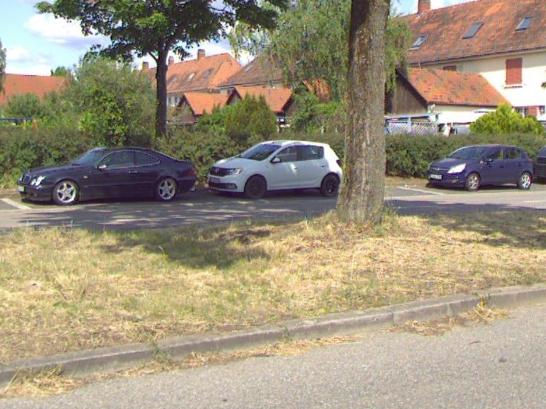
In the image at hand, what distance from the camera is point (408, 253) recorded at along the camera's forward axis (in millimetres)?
7690

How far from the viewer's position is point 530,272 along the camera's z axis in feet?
23.7

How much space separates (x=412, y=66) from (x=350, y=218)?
35.7 m

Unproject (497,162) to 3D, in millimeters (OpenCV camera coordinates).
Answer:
(7428, -1415, 25851)

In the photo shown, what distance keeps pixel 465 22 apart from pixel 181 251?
44.7 m

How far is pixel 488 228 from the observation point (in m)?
9.74

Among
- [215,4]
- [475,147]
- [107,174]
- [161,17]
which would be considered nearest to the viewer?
[107,174]

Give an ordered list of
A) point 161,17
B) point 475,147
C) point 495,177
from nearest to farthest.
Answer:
point 161,17 < point 475,147 < point 495,177

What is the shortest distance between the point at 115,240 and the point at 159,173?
10.9 m

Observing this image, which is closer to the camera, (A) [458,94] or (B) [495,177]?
(B) [495,177]

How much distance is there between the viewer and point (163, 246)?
7871 mm

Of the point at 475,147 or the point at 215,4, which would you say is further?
the point at 475,147

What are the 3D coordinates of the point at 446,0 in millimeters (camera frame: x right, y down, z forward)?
(12308, -14088, 53695)

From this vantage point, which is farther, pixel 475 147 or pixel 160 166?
pixel 475 147

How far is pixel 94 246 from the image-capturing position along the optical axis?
7.72m

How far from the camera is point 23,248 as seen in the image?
24.3ft

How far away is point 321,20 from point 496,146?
1451cm

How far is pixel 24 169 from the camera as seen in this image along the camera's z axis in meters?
17.4

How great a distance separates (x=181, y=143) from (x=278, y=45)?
20251mm

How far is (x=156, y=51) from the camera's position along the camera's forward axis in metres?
22.7

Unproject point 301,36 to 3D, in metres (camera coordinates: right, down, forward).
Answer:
(1.46, -8.34, 38.31)

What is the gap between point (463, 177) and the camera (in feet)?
82.4

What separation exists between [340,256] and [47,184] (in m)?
11.4
